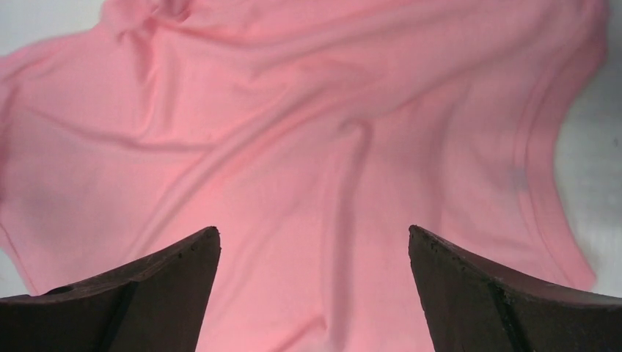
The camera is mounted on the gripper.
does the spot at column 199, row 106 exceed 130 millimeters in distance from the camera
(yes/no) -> Yes.
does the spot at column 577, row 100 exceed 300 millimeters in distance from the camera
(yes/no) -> No.
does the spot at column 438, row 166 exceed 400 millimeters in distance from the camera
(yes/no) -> No.
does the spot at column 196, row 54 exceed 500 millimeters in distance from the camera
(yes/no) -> No.
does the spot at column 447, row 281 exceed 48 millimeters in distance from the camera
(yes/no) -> Yes.
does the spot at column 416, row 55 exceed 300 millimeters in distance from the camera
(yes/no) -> No.
